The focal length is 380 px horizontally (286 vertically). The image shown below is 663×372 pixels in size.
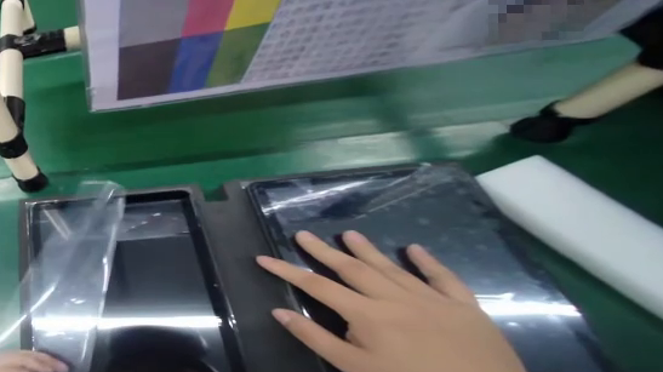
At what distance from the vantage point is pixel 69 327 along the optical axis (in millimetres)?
282

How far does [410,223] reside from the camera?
1.449 ft

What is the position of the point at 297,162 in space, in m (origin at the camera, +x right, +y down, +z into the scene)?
(-0.016, -0.034, 0.508)

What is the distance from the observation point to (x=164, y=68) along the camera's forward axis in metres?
0.26

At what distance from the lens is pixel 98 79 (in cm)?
24.1

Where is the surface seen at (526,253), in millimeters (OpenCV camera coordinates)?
(125, 70, 465)

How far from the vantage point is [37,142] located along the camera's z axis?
418mm

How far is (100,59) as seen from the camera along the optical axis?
0.742 ft

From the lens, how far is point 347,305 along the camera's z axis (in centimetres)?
35.3

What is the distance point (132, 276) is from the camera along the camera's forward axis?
1.51 metres

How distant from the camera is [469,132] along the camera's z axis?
23.44 inches

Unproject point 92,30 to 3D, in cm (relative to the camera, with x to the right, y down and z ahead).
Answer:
(-10.1, -12.2, 20.4)
